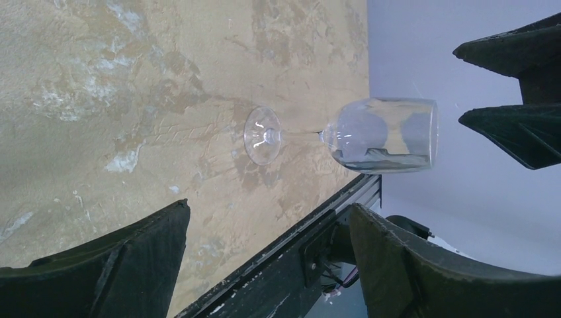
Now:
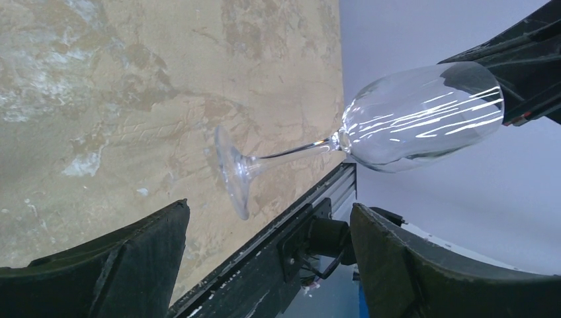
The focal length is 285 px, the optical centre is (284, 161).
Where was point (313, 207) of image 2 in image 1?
[336, 213]
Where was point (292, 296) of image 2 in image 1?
[313, 301]
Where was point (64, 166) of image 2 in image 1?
[106, 162]
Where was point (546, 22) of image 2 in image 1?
moved
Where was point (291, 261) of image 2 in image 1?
[312, 266]
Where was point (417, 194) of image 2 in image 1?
[445, 205]
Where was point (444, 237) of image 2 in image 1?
[473, 251]
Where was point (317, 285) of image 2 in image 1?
[338, 293]
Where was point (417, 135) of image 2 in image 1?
moved
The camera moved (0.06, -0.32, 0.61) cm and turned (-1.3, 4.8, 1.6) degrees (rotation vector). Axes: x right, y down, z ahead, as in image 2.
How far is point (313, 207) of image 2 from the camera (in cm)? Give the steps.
In image 1: (336, 213)
Lens distortion: small
With the camera's turn undone = (336, 213) rotated by (1.3, -4.8, -1.6) degrees = (313, 205)
Parallax in y = 205 - 207 = -2 px, too small to triangulate
Depth by eye ≈ 52.5 cm
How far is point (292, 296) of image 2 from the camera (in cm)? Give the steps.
In image 1: (313, 301)
Lens distortion: small
With the camera's turn undone = (313, 301) rotated by (1.3, -4.8, -1.6) degrees = (293, 292)
Parallax in y = 292 - 296 = -4 px, too small to triangulate
Depth by eye ≈ 45.8 cm
